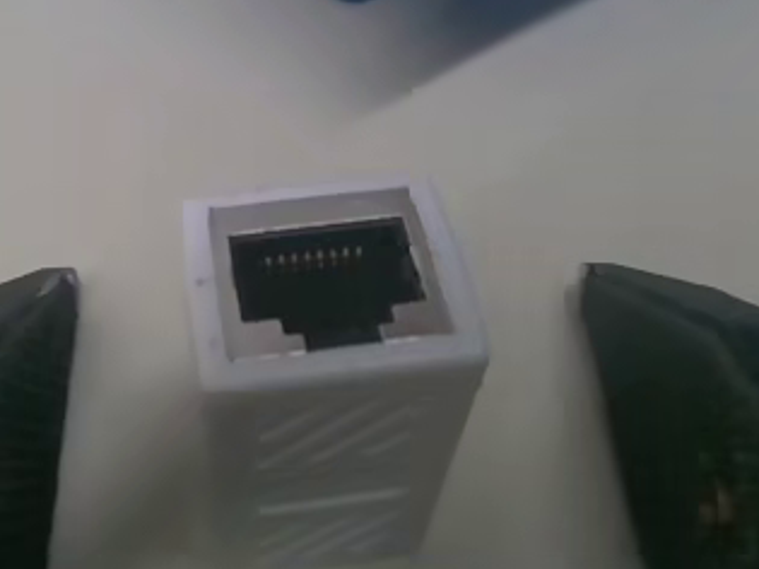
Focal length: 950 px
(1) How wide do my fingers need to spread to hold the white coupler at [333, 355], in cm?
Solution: Close to 2.3 cm.
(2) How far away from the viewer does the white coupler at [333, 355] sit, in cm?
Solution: It's 7.6 cm away.
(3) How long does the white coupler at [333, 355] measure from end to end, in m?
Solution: Estimated 0.035 m.
